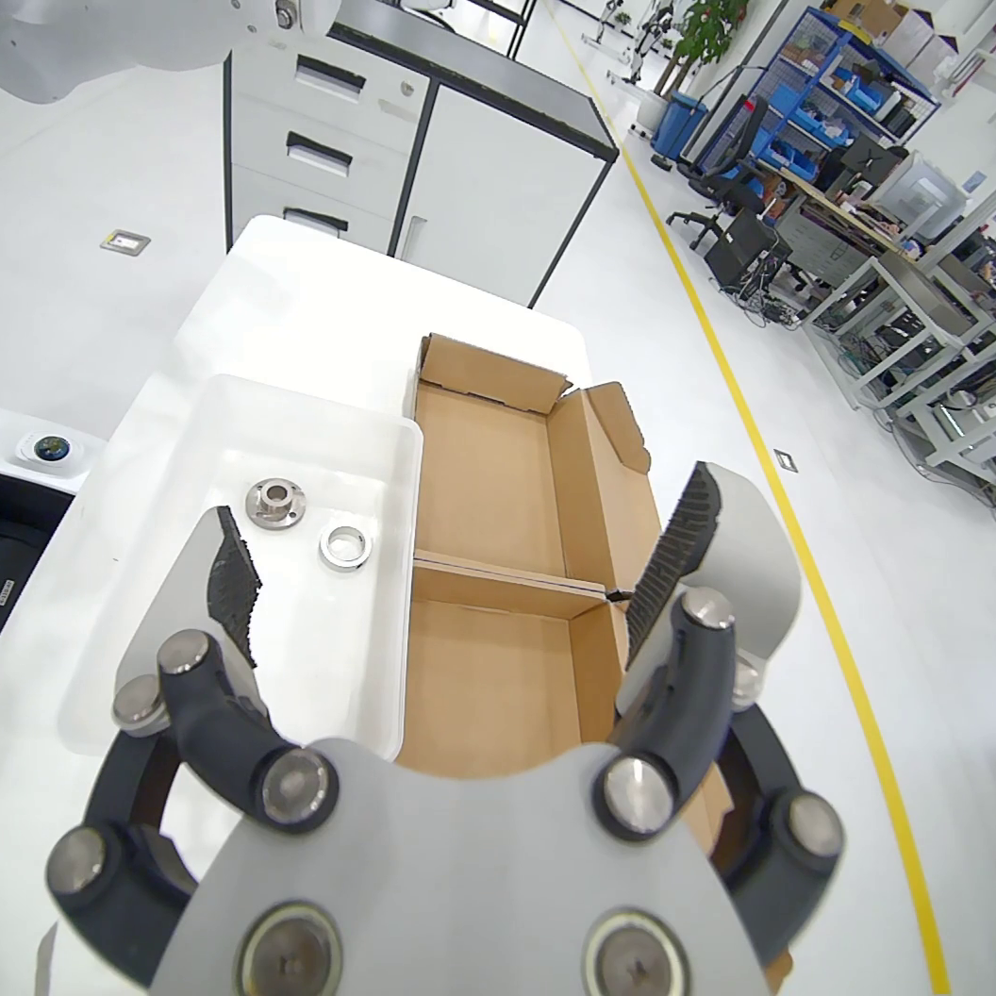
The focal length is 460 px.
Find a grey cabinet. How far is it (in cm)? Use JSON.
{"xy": [417, 122], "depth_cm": 87.2}
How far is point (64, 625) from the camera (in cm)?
33.6
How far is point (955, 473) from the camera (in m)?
2.955
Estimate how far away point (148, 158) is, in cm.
182.8
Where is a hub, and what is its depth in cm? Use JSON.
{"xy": [276, 505], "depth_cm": 43.2}
